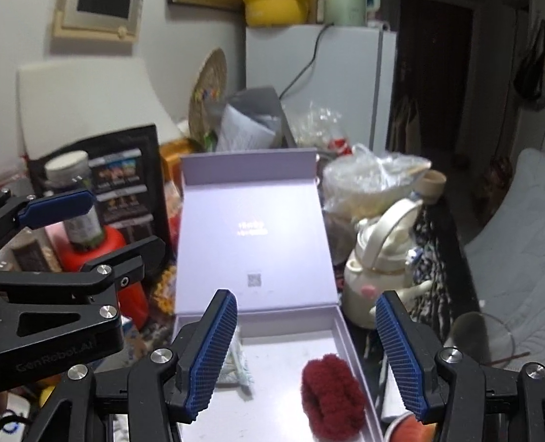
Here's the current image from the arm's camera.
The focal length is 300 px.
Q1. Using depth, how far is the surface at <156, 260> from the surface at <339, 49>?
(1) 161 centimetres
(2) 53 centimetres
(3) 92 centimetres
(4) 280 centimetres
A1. (3) 92 centimetres

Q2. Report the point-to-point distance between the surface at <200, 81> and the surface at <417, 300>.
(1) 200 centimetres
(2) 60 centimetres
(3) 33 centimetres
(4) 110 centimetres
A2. (2) 60 centimetres

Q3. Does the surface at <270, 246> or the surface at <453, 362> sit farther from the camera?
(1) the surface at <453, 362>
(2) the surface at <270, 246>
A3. (2) the surface at <270, 246>

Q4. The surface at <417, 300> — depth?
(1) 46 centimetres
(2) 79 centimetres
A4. (1) 46 centimetres

